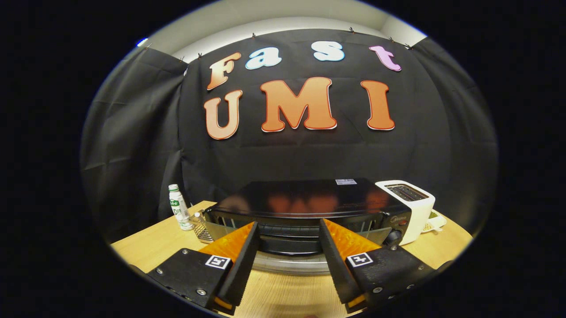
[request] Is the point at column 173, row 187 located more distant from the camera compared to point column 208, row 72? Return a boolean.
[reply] false
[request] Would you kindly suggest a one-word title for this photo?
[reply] Workspace
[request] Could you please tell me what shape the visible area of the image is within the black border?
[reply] Roughly round, like a circle
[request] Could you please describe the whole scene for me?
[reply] A two-fingered gripper with orange, wedge-shaped fingers reaches over a light wooden table, seen through a fisheye lens. On the table are a dark, shiny, box-like object, a white appliance to the right and a white and green bottle to the left. Black fabric hangs behind them, decorated with large colourful letters.
